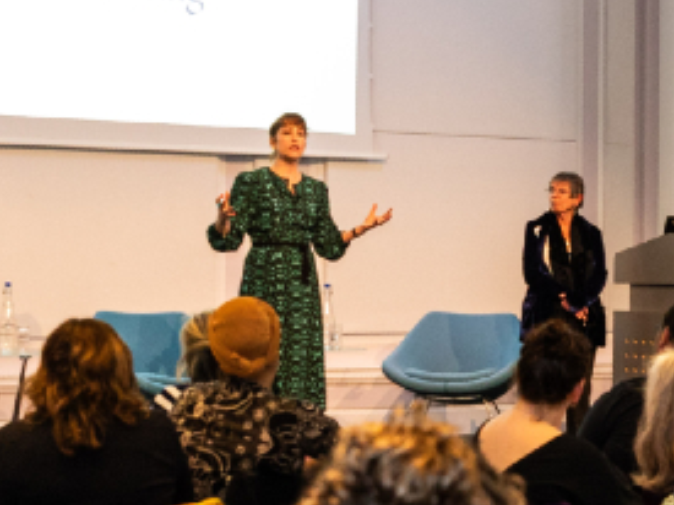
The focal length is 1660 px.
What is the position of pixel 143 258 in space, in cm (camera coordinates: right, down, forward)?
(-108, 3, 945)

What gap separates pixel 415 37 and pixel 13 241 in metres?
2.70

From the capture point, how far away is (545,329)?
408 centimetres

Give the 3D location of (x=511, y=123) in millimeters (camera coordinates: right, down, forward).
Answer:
(1090, -807, 10355)

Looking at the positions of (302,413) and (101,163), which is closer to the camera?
(302,413)

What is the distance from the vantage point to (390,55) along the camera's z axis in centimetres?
1000

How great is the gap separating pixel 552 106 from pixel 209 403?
23.0ft

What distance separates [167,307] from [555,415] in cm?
567

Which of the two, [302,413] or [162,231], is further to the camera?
[162,231]

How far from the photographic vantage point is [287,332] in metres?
7.02

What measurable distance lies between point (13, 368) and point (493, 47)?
3.53 meters

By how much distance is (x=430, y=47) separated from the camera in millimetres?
10120

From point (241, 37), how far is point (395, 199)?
140cm

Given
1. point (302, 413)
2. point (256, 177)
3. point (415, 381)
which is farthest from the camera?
point (415, 381)

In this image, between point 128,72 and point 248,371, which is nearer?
point 248,371

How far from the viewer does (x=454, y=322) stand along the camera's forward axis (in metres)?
9.65

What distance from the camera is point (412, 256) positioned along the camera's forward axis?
33.1 ft

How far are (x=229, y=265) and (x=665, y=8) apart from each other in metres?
3.34

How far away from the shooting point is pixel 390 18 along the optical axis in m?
10.0

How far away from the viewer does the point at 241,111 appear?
31.1ft

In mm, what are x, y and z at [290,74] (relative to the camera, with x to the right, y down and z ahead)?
(-262, -1017, 9564)

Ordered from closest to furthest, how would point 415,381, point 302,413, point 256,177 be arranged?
point 302,413 < point 256,177 < point 415,381

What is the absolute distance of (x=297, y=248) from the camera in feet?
23.3
